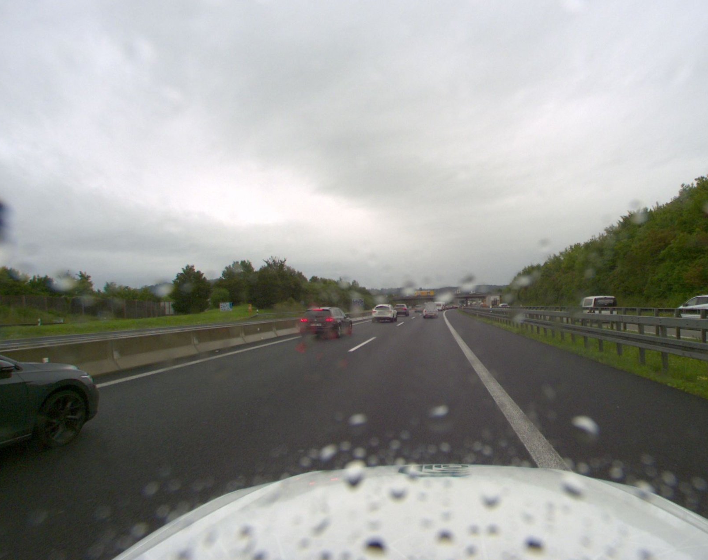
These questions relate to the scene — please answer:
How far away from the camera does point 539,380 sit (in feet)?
25.8

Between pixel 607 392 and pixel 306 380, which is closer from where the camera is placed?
pixel 607 392

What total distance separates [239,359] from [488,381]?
7.77 meters

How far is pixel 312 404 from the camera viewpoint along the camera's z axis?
271 inches

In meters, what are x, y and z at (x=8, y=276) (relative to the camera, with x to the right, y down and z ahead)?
(-50.40, -0.14, 74.16)

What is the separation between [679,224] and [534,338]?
34142mm

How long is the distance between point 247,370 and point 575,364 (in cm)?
803

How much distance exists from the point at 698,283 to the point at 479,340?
26.2m

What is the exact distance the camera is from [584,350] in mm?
11691

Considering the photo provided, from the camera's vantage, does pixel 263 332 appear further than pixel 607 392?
Yes

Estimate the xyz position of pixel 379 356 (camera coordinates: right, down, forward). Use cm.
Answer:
(84, 228, 1285)

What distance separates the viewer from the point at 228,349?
16.1 meters

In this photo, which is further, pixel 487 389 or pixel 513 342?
pixel 513 342

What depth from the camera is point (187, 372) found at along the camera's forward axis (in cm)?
1105

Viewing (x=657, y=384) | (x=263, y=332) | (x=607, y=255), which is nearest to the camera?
(x=657, y=384)

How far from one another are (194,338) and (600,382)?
1237 centimetres

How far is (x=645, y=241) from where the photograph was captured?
39991mm

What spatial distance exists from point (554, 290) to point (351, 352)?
71010mm

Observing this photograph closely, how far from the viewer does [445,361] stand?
11.1 meters

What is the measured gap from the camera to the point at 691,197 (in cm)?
4430

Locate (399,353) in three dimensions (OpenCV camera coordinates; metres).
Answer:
(1.52, 2.29, 13.40)

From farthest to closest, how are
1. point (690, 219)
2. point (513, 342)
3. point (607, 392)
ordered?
point (690, 219), point (513, 342), point (607, 392)

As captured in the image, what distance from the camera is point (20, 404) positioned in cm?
503
